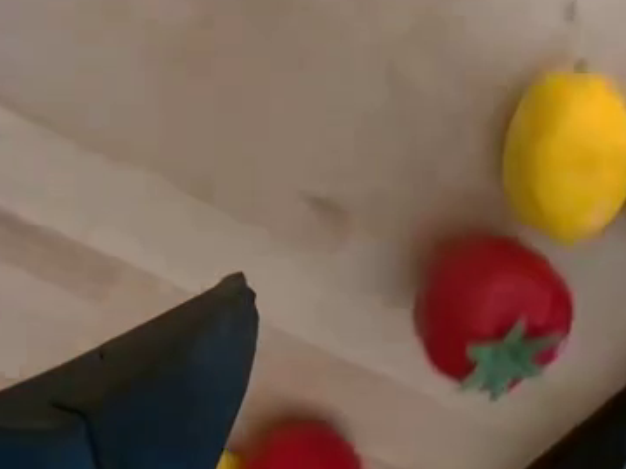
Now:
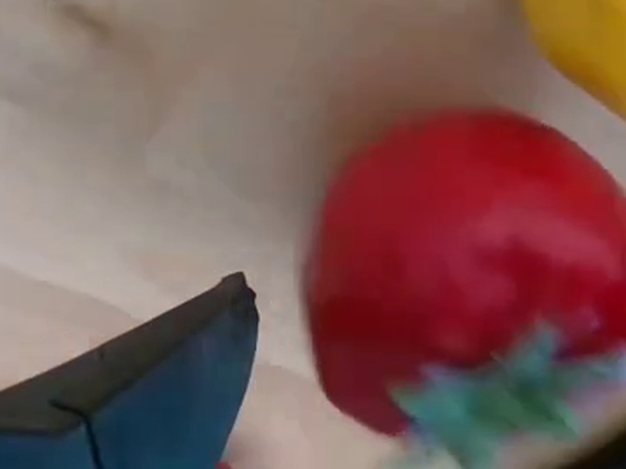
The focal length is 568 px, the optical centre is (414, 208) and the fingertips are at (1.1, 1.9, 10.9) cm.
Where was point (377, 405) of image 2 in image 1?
[461, 357]
